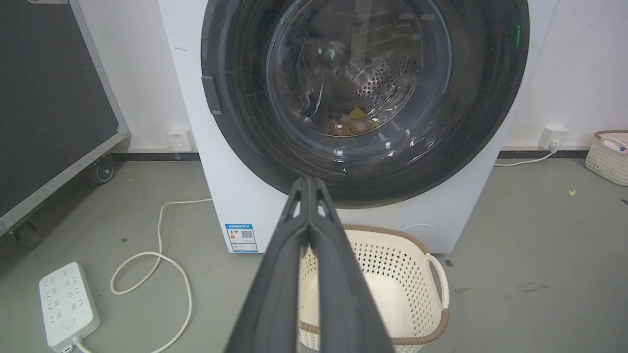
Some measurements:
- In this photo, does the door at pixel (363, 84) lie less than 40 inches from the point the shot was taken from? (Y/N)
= Y
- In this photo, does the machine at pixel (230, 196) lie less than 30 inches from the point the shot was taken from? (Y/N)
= Y
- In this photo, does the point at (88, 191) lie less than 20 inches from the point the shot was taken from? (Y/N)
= N
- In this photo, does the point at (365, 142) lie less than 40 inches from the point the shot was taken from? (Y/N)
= Y
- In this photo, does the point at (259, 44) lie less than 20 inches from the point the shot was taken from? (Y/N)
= Y
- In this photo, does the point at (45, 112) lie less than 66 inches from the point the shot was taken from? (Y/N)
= Y
